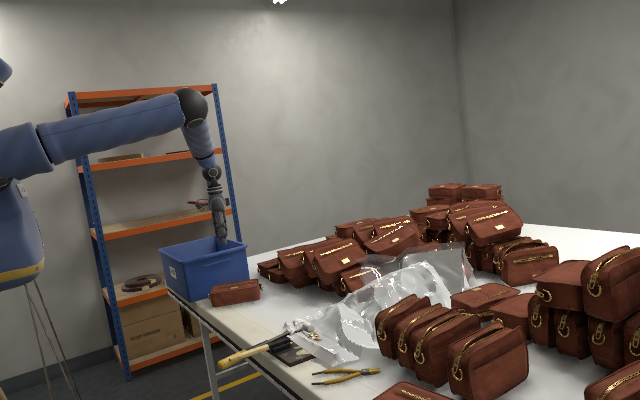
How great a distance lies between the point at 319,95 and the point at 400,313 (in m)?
3.169

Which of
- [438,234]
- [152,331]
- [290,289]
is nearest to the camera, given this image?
[290,289]

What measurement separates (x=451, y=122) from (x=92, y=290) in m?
3.755

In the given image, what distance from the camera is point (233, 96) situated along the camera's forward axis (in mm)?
3700

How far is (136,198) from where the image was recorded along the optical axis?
3.349 meters

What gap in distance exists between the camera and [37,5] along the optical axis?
2.989 metres

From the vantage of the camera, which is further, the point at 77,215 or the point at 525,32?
the point at 525,32

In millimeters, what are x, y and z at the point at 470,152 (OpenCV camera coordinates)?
(1639, -517, 5076)

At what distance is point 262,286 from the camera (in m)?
1.869

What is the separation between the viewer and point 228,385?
2710 millimetres

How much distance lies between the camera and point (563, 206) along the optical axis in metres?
4.288

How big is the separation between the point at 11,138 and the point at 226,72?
2.645 m

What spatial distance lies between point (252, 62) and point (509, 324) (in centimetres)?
310.7

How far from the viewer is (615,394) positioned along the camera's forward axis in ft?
2.472

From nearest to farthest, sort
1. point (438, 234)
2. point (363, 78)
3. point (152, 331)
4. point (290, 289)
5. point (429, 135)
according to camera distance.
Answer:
point (290, 289), point (438, 234), point (152, 331), point (363, 78), point (429, 135)

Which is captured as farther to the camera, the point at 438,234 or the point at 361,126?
the point at 361,126

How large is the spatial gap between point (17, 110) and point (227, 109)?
55.05 inches

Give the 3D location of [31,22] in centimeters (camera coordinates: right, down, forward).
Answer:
(-184.2, -113.3, 297.5)

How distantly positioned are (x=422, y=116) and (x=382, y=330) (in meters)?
3.881

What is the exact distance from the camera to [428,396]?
923mm

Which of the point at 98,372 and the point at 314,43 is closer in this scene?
the point at 98,372

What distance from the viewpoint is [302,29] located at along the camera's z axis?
4000 millimetres

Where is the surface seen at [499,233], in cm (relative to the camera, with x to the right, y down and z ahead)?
(64.7, 12.1, 168.1)
